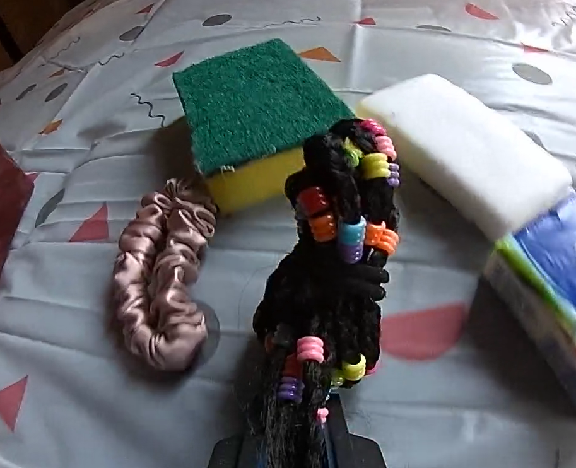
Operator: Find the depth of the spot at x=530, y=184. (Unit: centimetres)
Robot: 13.8 cm
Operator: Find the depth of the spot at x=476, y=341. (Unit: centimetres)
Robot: 12.3 cm
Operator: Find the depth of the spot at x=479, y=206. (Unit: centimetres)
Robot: 13.8 cm
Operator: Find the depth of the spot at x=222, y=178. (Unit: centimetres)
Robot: 15.6 cm
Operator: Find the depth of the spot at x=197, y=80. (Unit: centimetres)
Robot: 19.7 cm
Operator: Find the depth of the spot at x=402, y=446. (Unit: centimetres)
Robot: 10.6 cm
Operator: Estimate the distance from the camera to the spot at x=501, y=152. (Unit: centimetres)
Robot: 15.0 cm
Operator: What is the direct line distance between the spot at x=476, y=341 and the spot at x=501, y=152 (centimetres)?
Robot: 8.5 cm
